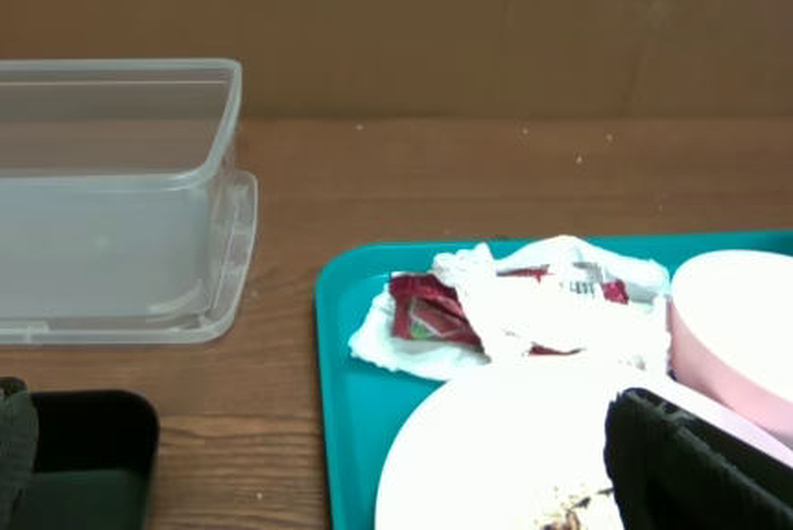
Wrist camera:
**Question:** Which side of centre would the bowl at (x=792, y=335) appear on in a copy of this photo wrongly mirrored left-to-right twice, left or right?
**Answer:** right

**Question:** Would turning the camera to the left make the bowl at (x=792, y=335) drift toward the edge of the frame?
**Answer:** yes

